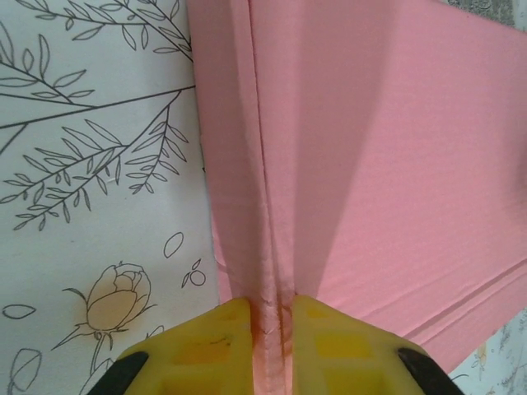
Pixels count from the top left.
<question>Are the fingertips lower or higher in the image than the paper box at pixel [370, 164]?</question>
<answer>Lower</answer>
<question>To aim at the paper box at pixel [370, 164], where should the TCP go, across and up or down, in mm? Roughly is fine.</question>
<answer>Right 45 millimeters, then up 22 millimeters</answer>
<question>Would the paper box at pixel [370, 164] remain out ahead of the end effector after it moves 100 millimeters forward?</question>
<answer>No</answer>
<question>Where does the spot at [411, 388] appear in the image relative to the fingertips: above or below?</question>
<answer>Below</answer>
